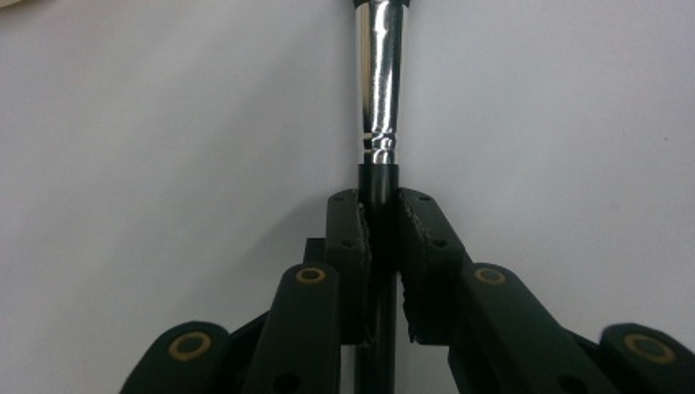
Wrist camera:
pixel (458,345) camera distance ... 2.8 in
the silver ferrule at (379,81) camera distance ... 3.4 in
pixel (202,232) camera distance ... 4.5 in
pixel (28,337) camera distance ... 4.7 in
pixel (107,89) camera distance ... 4.6 in
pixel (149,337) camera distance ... 4.6 in
